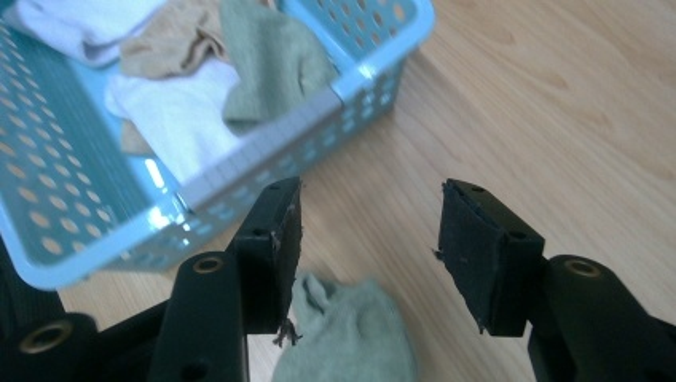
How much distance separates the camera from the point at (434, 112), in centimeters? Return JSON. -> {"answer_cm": 23.6}
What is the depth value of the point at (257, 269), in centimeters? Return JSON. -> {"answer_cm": 7.6}
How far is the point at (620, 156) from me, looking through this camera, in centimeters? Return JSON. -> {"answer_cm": 22.0}
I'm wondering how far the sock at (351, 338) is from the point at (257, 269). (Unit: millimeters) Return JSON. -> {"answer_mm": 129}
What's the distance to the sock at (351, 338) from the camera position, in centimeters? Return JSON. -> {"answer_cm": 18.7}
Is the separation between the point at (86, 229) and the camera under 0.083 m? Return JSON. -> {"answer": false}
